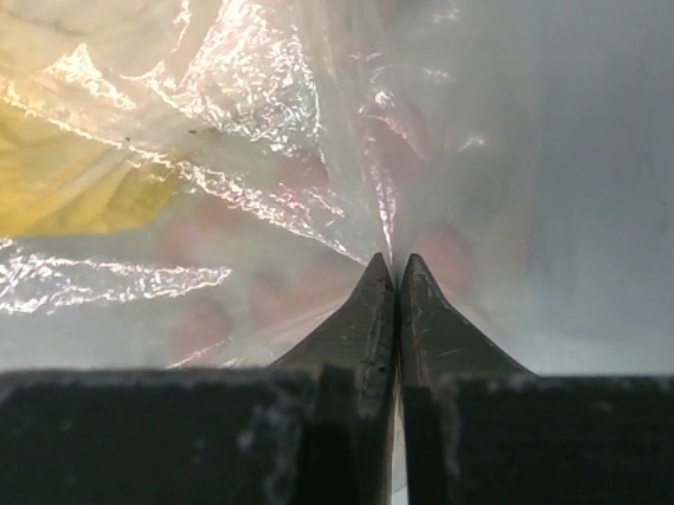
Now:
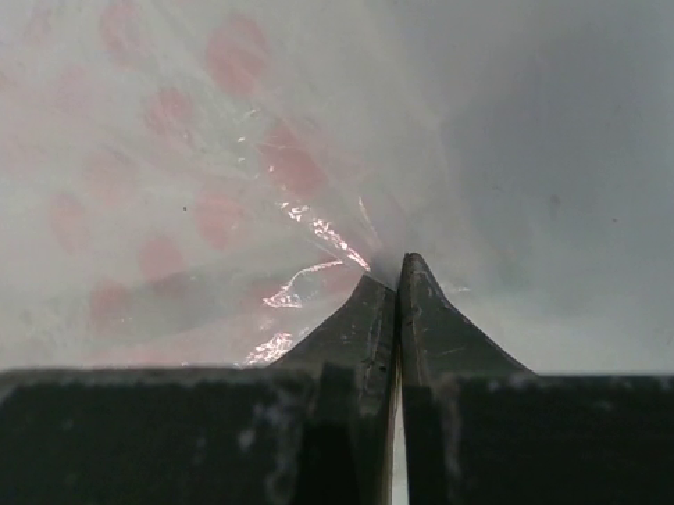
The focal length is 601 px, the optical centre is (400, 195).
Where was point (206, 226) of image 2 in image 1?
[368, 119]
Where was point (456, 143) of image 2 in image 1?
out of view
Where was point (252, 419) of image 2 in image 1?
on the gripper
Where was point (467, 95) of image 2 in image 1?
out of view
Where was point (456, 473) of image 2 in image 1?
on the gripper
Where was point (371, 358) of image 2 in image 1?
on the gripper
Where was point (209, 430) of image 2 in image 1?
on the gripper
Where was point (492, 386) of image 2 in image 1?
on the gripper
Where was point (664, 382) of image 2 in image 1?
on the gripper
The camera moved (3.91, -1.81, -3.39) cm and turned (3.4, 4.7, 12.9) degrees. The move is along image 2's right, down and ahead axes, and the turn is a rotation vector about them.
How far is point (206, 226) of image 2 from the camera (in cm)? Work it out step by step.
In image 1: (368, 119)
Lens distortion: small
Without the rotation = (368, 119) rotated by (-3.4, -4.7, -12.9) degrees = (307, 169)
Parallax in x = 307 - 206 = 101 px
Pixels from centre = 307 - 400 = -93 px
Depth = (focal length · move right - pixels from centre · move ahead) / parallax = (601 · 3.91 - (-93) · (-3.39)) / 101 = (2349.91 - 315.27) / 101 = 2034.64 / 101 = 20.1 cm
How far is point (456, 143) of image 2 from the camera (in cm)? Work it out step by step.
In image 1: out of view, so can't triangulate
Depth by eye ≈ 16.6 cm
